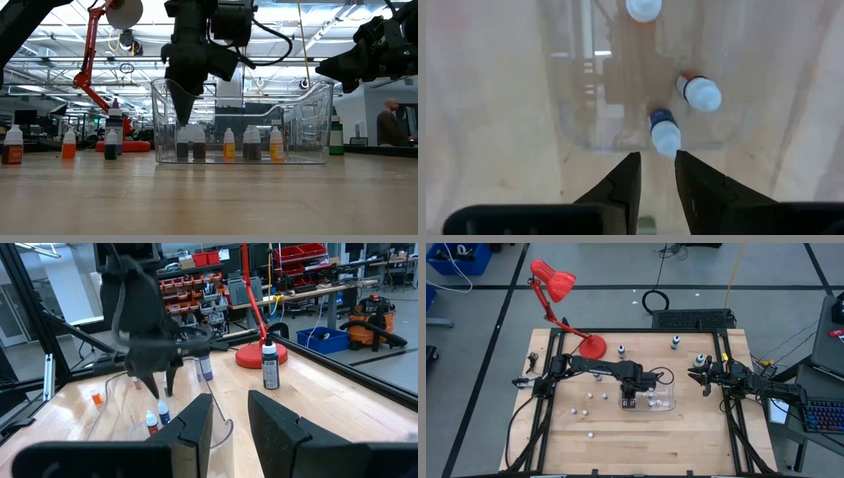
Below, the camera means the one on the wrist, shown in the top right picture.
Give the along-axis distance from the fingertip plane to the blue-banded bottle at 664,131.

1.7 centimetres

